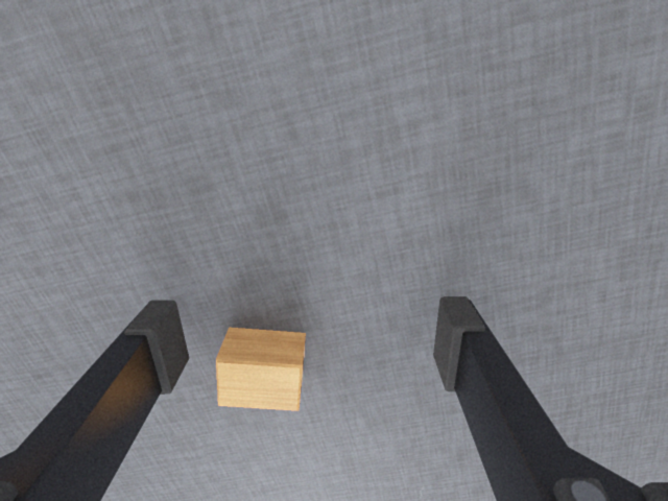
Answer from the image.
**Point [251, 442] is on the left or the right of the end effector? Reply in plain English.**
In the photo, point [251, 442] is found to the left of the gripper.

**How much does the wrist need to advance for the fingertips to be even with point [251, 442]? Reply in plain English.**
For the fingertips to be even with point [251, 442], the arm must advance 8 millimetres.

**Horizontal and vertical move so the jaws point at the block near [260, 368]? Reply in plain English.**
Depth aside, aligning with the block near [260, 368] needs a move of 14 millimetres to the left and 8 millimetres down.

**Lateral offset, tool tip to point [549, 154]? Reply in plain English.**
Laterally, point [549, 154] lies away from the gripper tips by 67 millimetres to the right.

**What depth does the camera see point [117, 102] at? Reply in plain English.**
The z-distance from the camera to point [117, 102] is 98 millimetres.

